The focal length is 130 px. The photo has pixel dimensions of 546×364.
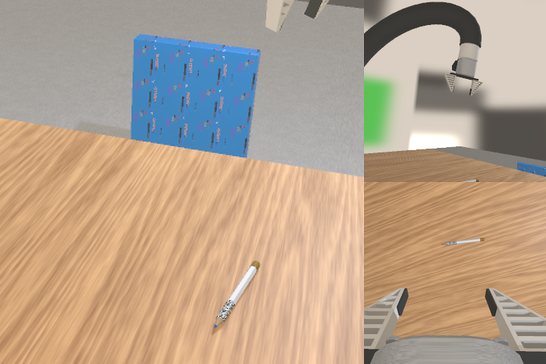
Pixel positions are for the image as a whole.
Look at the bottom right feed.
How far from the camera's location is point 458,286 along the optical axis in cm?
37.0

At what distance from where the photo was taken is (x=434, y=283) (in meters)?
0.367

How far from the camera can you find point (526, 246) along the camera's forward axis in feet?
1.128

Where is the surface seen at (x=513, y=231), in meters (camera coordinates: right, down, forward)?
(0.138, -0.100, 0.333)

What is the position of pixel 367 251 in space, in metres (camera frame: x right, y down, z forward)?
(-0.236, -0.057, 0.340)

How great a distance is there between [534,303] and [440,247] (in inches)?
11.70

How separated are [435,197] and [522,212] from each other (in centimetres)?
20.4

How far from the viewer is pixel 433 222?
0.324 m

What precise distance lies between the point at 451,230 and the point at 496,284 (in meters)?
0.185

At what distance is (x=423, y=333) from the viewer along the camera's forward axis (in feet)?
1.350

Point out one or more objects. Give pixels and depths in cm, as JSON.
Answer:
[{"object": "pencil", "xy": [464, 241], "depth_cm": 33.0}]

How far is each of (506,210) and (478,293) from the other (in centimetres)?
21.5

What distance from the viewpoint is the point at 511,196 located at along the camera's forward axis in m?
0.313

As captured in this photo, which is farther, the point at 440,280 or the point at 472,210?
the point at 440,280

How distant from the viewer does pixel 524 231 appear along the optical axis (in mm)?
334

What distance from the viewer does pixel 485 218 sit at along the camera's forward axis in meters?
0.324
